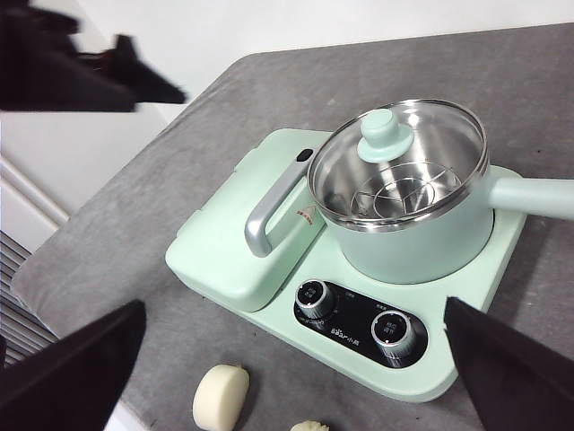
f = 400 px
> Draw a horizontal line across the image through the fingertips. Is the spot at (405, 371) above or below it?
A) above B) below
B
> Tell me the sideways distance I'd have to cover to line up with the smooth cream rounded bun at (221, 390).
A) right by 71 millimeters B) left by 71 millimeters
B
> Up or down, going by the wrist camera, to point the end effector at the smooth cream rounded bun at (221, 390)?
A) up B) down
B
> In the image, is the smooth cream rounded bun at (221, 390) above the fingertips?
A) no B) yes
A
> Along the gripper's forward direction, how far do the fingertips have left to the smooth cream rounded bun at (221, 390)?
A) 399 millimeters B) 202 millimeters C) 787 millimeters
B
